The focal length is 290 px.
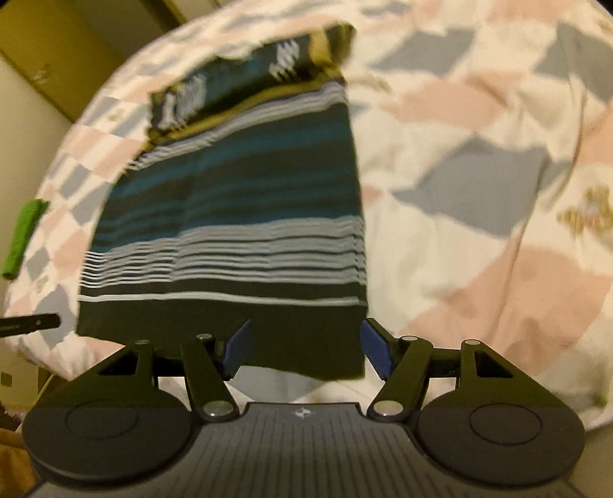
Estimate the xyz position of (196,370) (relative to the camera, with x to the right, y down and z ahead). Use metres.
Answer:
(-0.031, 0.031, 0.072)

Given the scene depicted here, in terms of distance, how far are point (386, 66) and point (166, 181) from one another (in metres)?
0.378

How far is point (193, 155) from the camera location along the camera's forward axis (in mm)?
384

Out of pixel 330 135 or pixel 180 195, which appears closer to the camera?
pixel 330 135

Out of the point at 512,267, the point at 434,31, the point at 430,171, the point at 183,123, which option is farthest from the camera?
the point at 183,123

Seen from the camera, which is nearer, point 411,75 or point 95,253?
point 411,75

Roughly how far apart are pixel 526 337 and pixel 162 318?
0.353m

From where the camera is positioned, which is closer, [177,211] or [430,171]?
[430,171]

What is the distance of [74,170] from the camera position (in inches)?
24.48

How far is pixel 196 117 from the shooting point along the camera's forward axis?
451 mm

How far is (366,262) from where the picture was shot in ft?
0.797

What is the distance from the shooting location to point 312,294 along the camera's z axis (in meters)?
0.243

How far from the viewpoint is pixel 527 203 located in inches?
7.97

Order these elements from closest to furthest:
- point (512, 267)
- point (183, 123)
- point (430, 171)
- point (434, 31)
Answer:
1. point (512, 267)
2. point (430, 171)
3. point (434, 31)
4. point (183, 123)

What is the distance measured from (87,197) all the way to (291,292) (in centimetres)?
58.3

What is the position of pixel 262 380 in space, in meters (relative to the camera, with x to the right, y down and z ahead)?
(-0.038, 0.106, 0.233)

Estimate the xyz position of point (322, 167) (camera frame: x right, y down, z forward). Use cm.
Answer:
(1.7, -9.6, 28.5)

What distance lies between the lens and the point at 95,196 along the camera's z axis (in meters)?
0.492

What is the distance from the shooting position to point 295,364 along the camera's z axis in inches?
8.97

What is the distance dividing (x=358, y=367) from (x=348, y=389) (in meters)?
0.020

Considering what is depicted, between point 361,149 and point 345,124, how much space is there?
1.40 inches

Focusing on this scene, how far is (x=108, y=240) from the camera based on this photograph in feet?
1.244

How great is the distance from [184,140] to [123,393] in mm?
468
